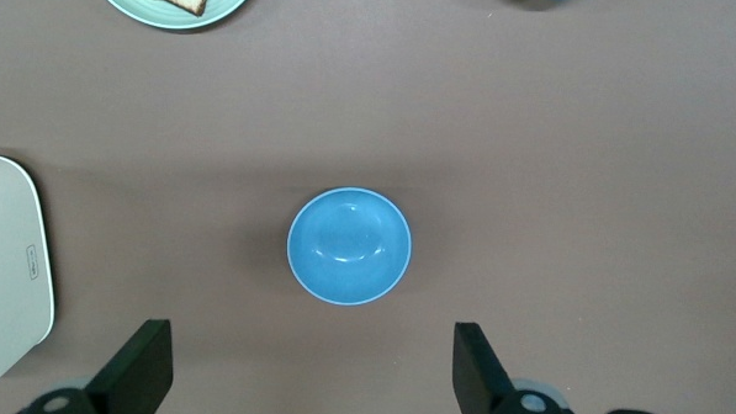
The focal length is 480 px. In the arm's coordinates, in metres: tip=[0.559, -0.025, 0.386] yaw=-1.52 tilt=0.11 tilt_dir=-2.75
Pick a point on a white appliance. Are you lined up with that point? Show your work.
White appliance: pixel (0, 288)
Going straight down, the gripper lands at: (323, 140)
Offset right in the image ≈ -0.317 m
Offset up in the image ≈ -0.121 m
Image right, in the arm's axes = (cos(yaw), sin(yaw)) = (cos(-1.52), sin(-1.52)) = (0.051, -0.999)
Image up, in the arm's axes = (-sin(yaw), cos(yaw)) = (0.999, 0.051)
Move = offset right × image right + offset up × image up = -0.317 × (0.051, -0.999) + (-0.121) × (0.999, 0.051) = (-0.137, 0.311) m
New position = tip + move = (0.559, -0.025) + (-0.137, 0.311) = (0.422, 0.286) m
Distance to move = √((-0.137)² + 0.311²) = 0.340 m
Lined up (within 0.02 m)? 0.340 ≥ 0.02, so no
